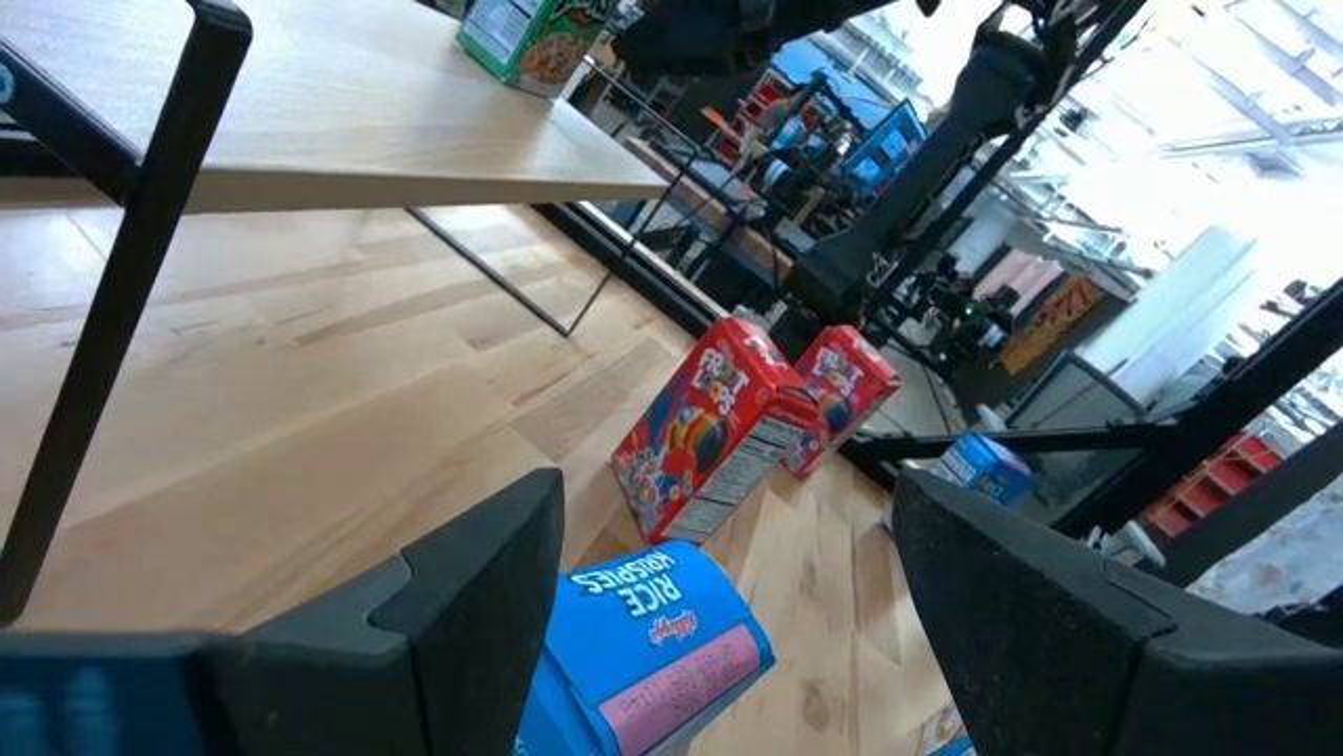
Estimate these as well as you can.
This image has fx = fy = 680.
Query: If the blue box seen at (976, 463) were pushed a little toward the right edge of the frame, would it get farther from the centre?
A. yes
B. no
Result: A.
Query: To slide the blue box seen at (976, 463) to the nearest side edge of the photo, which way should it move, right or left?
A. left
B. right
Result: B.
